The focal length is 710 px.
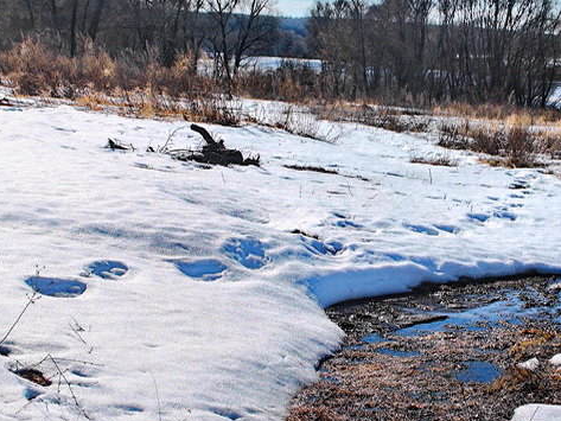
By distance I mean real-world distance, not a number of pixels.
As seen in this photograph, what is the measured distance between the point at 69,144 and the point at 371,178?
13.7ft

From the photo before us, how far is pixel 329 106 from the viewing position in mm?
20629

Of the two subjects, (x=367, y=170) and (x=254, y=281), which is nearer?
(x=254, y=281)

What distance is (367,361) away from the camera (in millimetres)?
4650

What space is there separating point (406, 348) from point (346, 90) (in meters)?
25.5

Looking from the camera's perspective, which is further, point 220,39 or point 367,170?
point 220,39

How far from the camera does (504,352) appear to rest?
468 centimetres

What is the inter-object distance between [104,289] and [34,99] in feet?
41.6

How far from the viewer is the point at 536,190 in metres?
10.7

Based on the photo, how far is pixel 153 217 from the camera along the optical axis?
6.38m

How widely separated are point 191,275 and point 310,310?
3.12 feet

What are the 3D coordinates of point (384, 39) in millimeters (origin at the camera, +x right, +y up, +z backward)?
(7365, 12083, -48970)

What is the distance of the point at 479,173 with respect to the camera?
1199 cm

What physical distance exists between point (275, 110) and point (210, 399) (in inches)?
546

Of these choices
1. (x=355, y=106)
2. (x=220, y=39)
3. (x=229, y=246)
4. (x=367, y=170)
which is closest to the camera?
(x=229, y=246)

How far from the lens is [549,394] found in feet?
12.9

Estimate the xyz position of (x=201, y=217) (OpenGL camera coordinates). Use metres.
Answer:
(-0.71, -0.06, -6.67)

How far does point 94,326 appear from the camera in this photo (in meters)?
4.28

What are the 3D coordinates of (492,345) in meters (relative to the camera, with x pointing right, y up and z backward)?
(1.48, -0.95, -4.83)

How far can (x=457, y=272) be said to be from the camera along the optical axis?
21.5ft

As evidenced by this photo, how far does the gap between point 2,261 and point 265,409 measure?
217 cm

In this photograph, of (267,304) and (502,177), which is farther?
(502,177)

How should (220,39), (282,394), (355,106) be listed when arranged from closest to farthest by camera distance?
(282,394)
(355,106)
(220,39)
